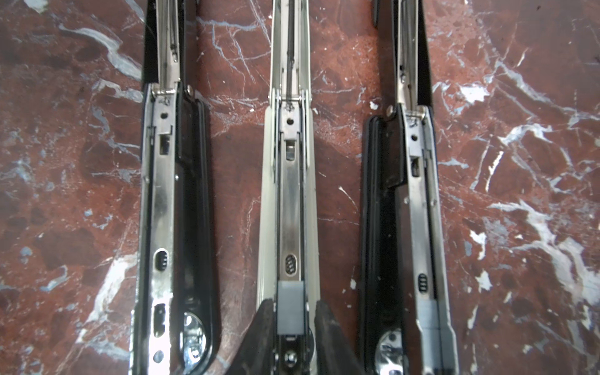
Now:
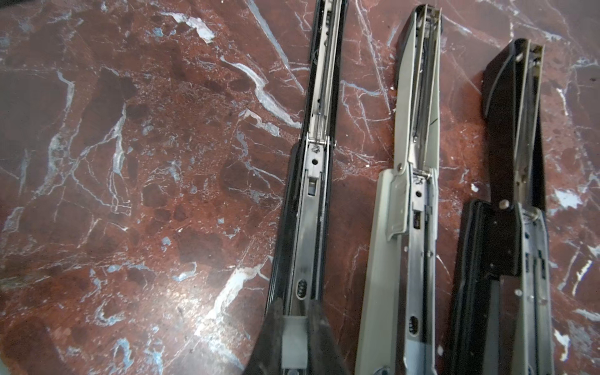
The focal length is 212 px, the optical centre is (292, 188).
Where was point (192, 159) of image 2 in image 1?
[42, 152]
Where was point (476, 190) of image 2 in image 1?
[376, 108]
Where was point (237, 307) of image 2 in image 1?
[121, 300]
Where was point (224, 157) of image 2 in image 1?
[81, 140]
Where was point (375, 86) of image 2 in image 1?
[250, 19]
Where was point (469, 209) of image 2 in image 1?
[366, 129]
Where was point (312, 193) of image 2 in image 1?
[165, 152]
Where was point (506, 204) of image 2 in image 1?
[391, 110]
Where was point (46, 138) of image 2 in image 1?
out of view
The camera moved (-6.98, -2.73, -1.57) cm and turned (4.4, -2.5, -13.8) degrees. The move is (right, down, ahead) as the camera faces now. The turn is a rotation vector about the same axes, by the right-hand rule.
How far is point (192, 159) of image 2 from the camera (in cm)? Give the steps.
Same point in image 1: (42, 152)
Lens distortion: small
Without the rotation = (42, 152) rotated by (-4.4, 2.5, 13.8) degrees = (80, 116)
Shift in x = 80 - 192 = -112 px
Pixels from centre = 80 - 292 = -212 px
Depth = (focal length · move right - pixels from centre · move ahead) / shift = (212 · (-6.98) - (-212) · (-1.57)) / (-112) = (-1479.76 - 332.84) / (-112) = -1812.6 / (-112) = 16.2 cm
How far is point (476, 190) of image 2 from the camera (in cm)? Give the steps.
Same point in image 1: (376, 108)
Lens distortion: small
Without the rotation = (376, 108) rotated by (-4.4, 2.5, 13.8) degrees = (400, 148)
Shift in x = 400 - 476 = -76 px
Pixels from centre = 400 - 292 = 108 px
Depth = (focal length · move right - pixels from centre · move ahead) / shift = (212 · (-6.98) - 108 · (-1.57)) / (-76) = (-1479.76 - (-169.56)) / (-76) = -1310.2 / (-76) = 17.2 cm
